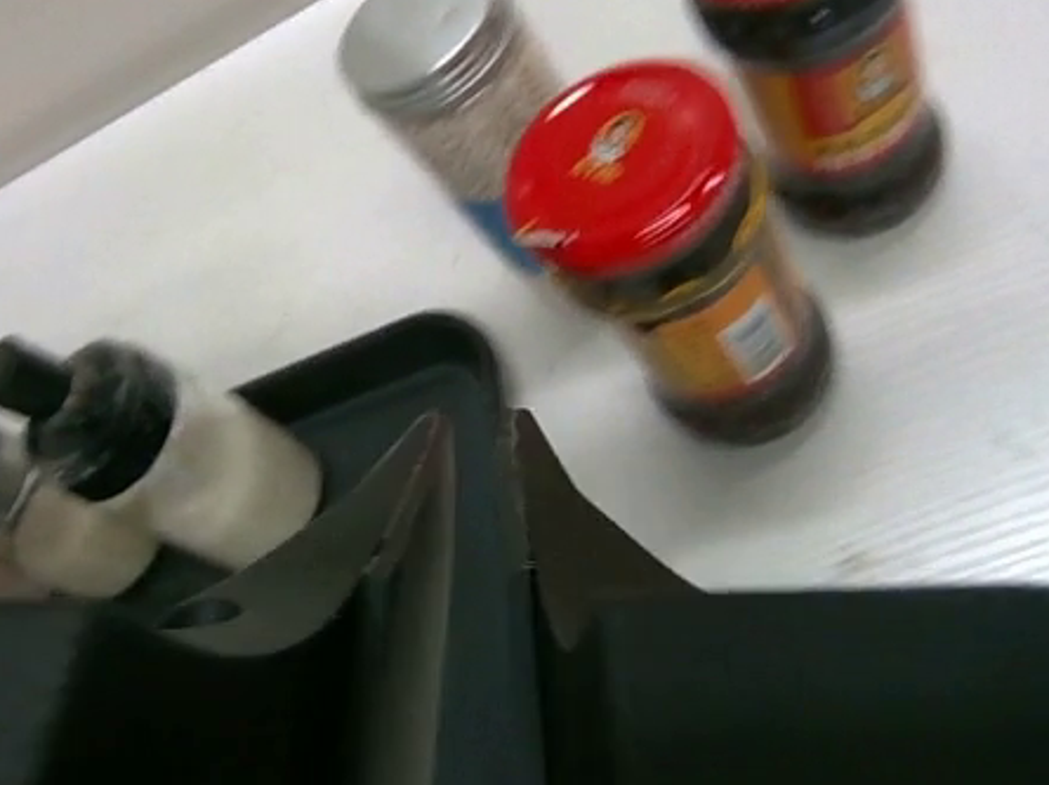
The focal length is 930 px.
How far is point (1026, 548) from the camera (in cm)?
27.2
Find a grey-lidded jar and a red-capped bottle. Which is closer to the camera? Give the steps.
Grey-lidded jar: at (441, 57), depth ≈ 27.2 cm
Red-capped bottle: at (635, 180), depth ≈ 23.1 cm
Comparison: 23.1 < 27.2
Closer to the camera: red-capped bottle
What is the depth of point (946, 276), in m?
0.324
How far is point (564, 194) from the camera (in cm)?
23.9
